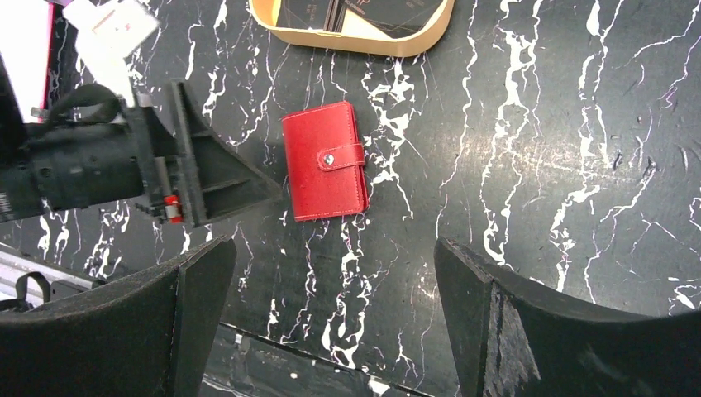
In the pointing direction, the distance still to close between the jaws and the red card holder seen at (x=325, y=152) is 6.6 in.
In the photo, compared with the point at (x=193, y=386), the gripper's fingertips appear higher.
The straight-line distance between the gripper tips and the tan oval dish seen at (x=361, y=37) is 8.8 in.
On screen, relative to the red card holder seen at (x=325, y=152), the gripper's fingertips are lower.
